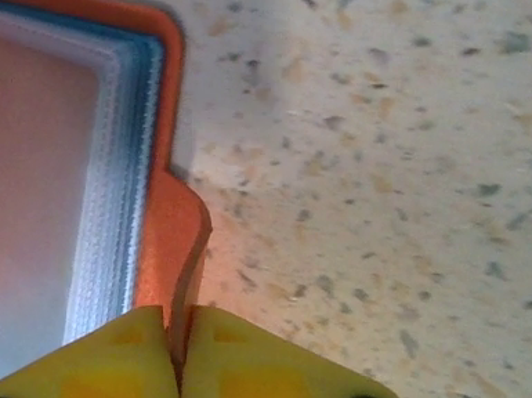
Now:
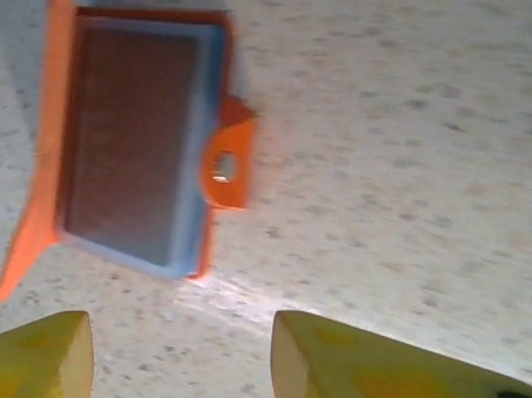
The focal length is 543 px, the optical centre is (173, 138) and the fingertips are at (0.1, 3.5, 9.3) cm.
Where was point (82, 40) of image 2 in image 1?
out of view
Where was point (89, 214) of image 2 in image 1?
out of view
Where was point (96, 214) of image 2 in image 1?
out of view
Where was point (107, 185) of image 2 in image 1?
out of view
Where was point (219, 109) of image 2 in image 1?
[143, 202]
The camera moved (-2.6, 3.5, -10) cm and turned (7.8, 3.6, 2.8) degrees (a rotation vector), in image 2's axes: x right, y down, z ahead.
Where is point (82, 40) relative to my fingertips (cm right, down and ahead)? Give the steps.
Same point in image 1: out of view, so can't triangulate
Depth by eye ≈ 22.0 cm
Right of the camera = (x − centre x) × depth ÷ focal length = (82 − 173) × 22.0 ÷ 543 = -3.7 cm
Down from the camera = (y − centre y) × depth ÷ focal length = (40 − 138) × 22.0 ÷ 543 = -4.0 cm
From the fingertips = (right, down, depth) − fingertips = (-3.7, -4.0, 22.0) − (0.1, 3.5, 9.3) = (-3.8, -7.5, 12.7) cm
Is that point where the fingertips would close? no
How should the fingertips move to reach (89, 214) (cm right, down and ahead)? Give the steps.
Same point in image 1: out of view, so can't triangulate
Depth by eye ≈ 22.2 cm
Right of the camera = (x − centre x) × depth ÷ focal length = (89 − 173) × 22.2 ÷ 543 = -3.4 cm
Down from the camera = (y − centre y) × depth ÷ focal length = (214 − 138) × 22.2 ÷ 543 = 3.1 cm
From the fingertips = (right, down, depth) − fingertips = (-3.4, 3.1, 22.2) − (0.1, 3.5, 9.3) = (-3.5, -0.4, 12.9) cm
Is that point where the fingertips would close? no
